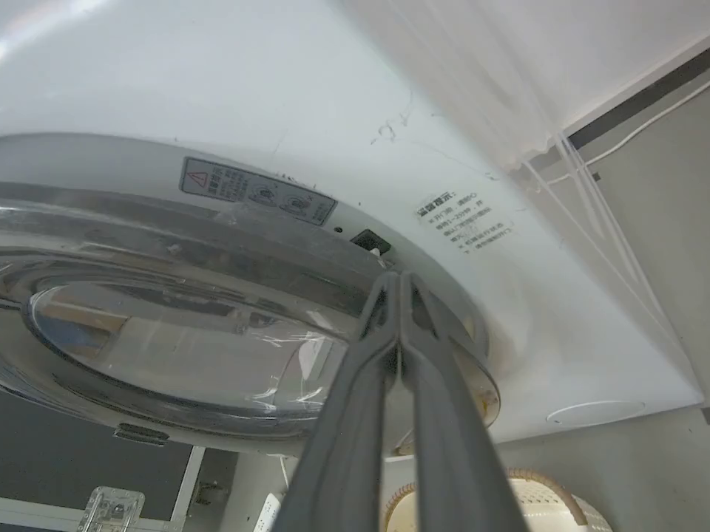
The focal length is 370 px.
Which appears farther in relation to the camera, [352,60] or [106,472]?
[106,472]

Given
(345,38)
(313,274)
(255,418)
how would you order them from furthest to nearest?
(255,418)
(313,274)
(345,38)

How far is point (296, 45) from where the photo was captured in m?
0.123

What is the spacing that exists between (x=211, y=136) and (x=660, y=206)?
0.688m

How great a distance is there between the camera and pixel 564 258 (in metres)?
0.185

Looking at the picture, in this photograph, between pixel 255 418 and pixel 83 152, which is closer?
pixel 83 152

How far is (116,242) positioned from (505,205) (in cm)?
15.8

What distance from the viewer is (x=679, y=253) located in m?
0.494

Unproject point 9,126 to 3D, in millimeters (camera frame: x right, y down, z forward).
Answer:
(-149, -60, 164)

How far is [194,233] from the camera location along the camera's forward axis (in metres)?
0.138

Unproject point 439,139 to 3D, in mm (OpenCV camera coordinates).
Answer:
(34, -51, 142)

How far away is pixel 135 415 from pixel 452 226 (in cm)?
43.5

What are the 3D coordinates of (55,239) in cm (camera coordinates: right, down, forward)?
(-10.5, -1.0, 13.6)

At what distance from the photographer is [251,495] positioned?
1118 millimetres

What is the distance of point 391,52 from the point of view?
0.120m

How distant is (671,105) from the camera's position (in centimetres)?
59.6

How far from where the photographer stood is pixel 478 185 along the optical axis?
6.16 inches

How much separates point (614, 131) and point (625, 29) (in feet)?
0.651

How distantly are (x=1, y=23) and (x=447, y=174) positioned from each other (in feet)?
0.563

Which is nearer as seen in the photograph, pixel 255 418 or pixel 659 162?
pixel 255 418

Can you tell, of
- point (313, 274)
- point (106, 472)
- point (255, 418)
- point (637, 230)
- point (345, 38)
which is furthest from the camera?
point (106, 472)

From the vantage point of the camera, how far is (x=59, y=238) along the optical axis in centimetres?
13.6

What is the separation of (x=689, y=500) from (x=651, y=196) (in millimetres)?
455
